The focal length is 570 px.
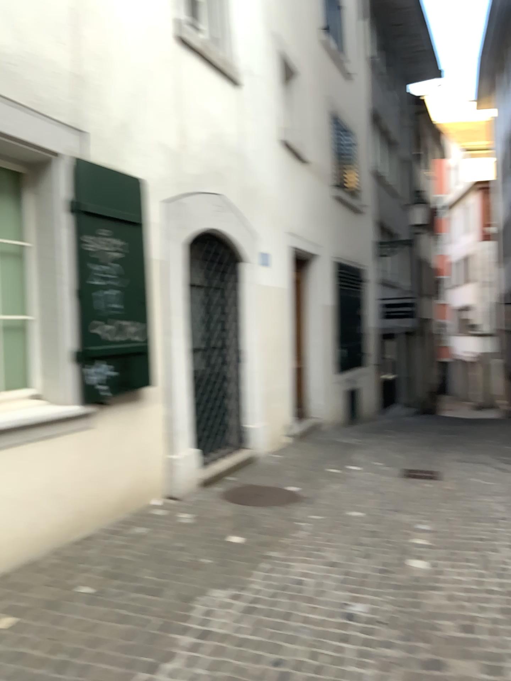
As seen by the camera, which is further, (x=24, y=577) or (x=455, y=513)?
(x=455, y=513)

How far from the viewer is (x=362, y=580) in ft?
10.4

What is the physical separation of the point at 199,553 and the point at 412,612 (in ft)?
4.47

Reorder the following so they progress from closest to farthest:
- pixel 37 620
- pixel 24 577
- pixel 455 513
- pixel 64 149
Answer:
1. pixel 37 620
2. pixel 24 577
3. pixel 64 149
4. pixel 455 513

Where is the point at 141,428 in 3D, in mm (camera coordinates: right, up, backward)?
(-918, -772, -4613)

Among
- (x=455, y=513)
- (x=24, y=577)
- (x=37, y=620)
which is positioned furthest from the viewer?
(x=455, y=513)

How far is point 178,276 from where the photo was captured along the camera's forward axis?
5.00 m

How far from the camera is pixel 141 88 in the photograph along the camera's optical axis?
4582mm

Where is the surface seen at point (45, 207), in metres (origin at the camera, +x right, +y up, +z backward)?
(-1.41, 0.85, -3.83)

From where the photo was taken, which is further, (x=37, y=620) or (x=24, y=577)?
(x=24, y=577)

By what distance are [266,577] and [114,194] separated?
280 centimetres

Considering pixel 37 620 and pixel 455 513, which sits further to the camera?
pixel 455 513

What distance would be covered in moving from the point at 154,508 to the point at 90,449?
84 centimetres

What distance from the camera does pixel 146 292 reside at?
479cm

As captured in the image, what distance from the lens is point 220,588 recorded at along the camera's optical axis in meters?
3.06

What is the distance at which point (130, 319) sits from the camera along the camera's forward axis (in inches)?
173

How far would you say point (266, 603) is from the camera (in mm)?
2883

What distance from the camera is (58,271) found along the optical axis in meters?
3.84

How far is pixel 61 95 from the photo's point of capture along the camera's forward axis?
3777mm

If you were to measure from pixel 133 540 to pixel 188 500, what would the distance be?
1016mm

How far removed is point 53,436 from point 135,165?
219 cm

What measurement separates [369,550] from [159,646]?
1596 mm

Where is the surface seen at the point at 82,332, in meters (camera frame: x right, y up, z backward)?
(-1.19, 0.00, -3.94)
